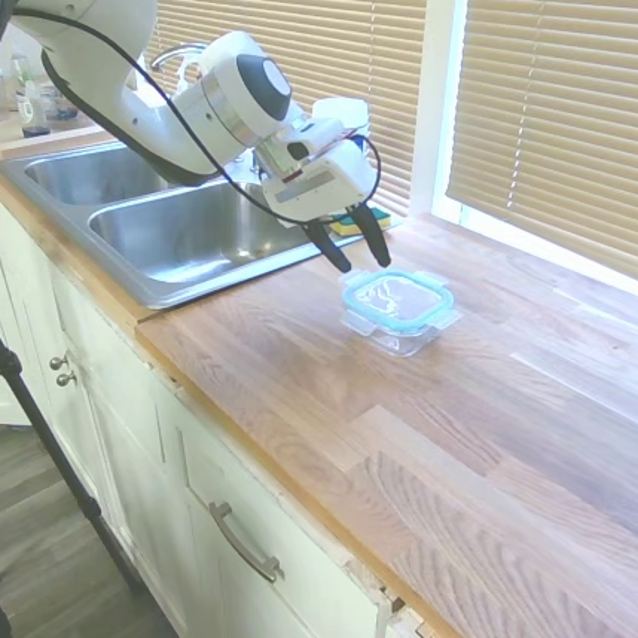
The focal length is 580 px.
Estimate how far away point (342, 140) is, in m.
0.722
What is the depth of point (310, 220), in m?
0.838
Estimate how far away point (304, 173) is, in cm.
76.1
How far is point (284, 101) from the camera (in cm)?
65.9
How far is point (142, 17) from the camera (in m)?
0.465
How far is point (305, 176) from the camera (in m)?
0.768
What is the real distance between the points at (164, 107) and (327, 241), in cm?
29.7
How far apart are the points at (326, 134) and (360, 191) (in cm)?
8.0
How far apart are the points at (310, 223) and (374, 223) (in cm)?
10.9
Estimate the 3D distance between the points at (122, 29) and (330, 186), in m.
0.343
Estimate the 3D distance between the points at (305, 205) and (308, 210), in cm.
0.7
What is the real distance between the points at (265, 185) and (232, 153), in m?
0.166
